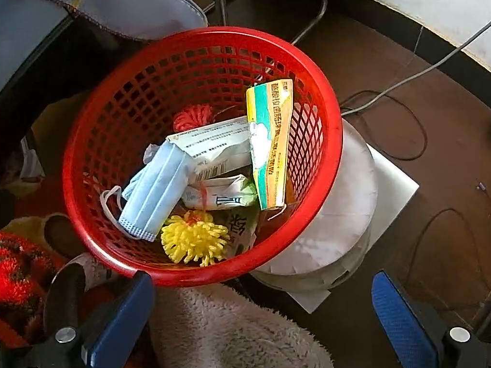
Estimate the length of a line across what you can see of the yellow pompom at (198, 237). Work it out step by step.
True size ≈ 5.0 cm
Opposite edges: (161, 233), (226, 241)
Size in pixels = √((226 − 161)² + (241 − 233)²) = 65 px
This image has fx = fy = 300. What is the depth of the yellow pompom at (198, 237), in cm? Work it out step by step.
Distance from the camera = focal length × true size ÷ size in pixels = 300 × 5.0 ÷ 65 = 23.1 cm
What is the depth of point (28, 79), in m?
0.172
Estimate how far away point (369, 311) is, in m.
0.654
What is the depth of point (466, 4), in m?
0.531
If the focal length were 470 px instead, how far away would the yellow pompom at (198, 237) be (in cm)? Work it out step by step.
Distance from the camera = focal length × true size ÷ size in pixels = 470 × 5.0 ÷ 65 = 36.2 cm
